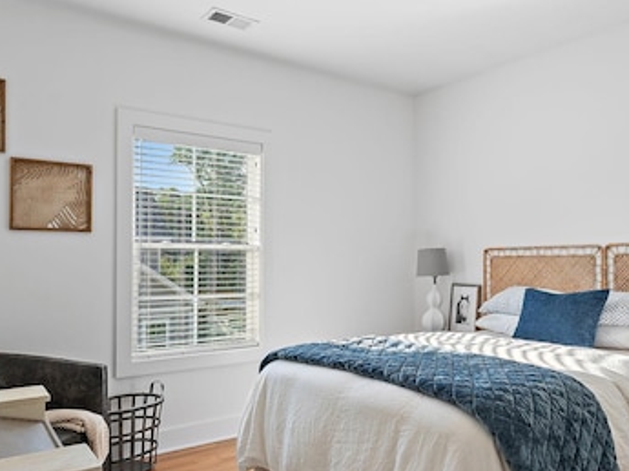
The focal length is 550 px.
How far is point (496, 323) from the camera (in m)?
3.664
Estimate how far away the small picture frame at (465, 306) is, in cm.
453.9
